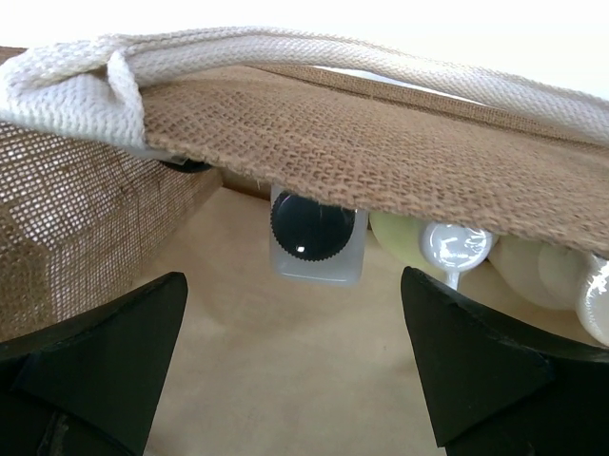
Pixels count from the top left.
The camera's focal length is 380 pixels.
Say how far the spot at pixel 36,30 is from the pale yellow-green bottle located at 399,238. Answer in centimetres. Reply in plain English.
The real-world distance between the spot at pixel 36,30 and the pale yellow-green bottle located at 399,238 is approximately 36.8 centimetres.
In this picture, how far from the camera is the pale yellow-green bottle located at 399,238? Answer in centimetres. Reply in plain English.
The pale yellow-green bottle located at 399,238 appears at a camera distance of 20.6 centimetres.
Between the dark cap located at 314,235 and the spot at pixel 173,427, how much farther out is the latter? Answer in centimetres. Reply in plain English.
Compared with the dark cap located at 314,235, the spot at pixel 173,427 is farther from the lens by 3.9 centimetres.
